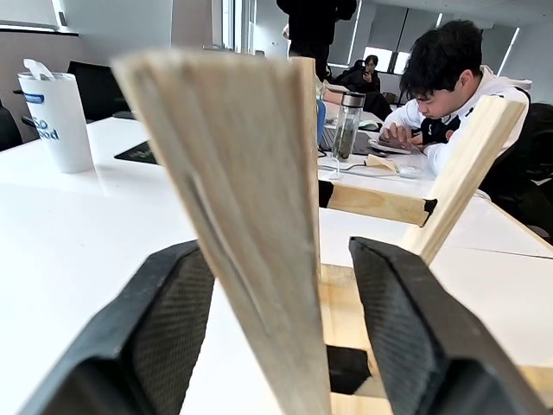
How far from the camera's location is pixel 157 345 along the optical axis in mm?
59

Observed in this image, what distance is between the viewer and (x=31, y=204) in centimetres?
42.0

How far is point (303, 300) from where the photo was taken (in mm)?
67

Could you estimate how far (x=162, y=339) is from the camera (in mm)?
61

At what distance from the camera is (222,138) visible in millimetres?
49

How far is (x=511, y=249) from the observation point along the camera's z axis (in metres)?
0.468

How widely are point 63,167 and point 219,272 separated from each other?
0.648 m

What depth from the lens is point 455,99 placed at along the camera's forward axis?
826 millimetres

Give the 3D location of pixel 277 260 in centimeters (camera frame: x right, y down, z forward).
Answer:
(-0.1, 0.8, 6.2)

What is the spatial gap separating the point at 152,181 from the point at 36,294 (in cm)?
31.7

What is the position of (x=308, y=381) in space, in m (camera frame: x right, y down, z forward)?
(0.008, 0.049, 0.082)

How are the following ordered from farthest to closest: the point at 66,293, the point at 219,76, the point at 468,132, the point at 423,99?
the point at 423,99 > the point at 66,293 > the point at 468,132 > the point at 219,76

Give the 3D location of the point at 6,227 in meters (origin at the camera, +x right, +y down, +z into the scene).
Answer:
(-0.389, 0.002, 0.364)

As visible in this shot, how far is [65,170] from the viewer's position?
0.533 m

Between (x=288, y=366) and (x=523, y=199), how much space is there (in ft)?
3.889

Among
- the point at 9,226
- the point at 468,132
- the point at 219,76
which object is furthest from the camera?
the point at 9,226

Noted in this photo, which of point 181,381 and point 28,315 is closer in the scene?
point 181,381

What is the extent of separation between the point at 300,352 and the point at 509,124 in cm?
22.0

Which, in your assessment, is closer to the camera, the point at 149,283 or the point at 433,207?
the point at 149,283

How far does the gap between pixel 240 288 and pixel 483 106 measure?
0.819ft

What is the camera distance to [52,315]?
259mm

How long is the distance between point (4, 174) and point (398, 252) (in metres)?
0.714
